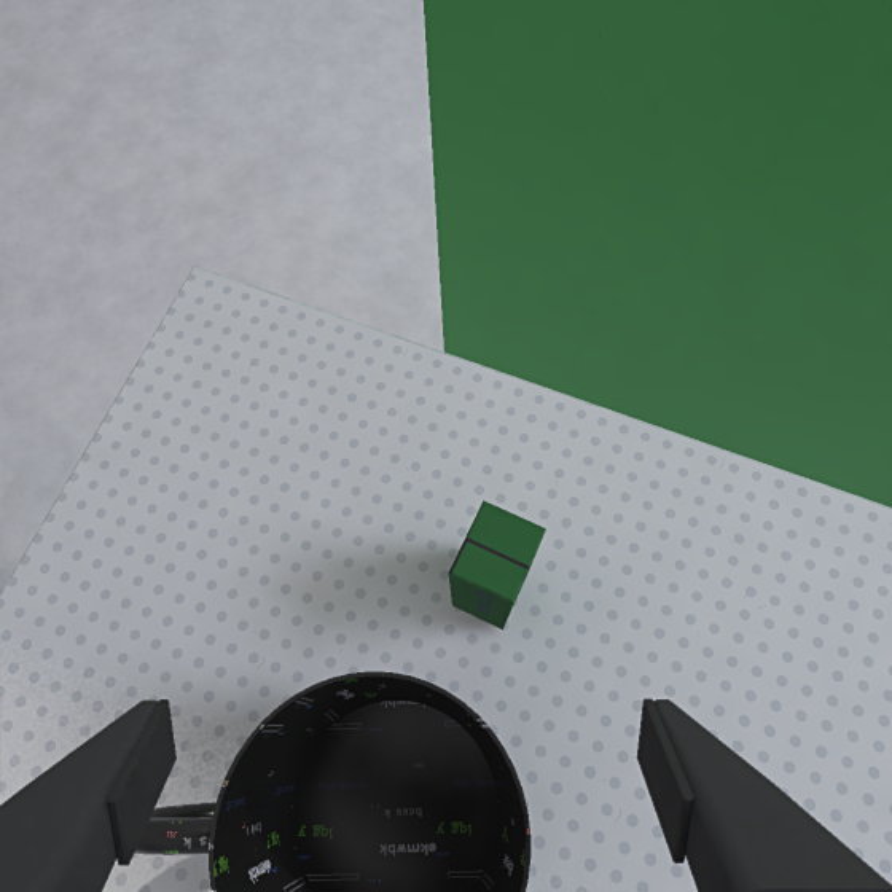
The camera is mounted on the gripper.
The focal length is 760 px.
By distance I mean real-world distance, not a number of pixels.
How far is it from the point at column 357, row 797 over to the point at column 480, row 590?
10.3 centimeters.
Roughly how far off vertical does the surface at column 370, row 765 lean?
90 degrees.
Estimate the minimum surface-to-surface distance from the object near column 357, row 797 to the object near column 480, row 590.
3.4 centimeters.
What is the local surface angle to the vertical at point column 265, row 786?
4 degrees.
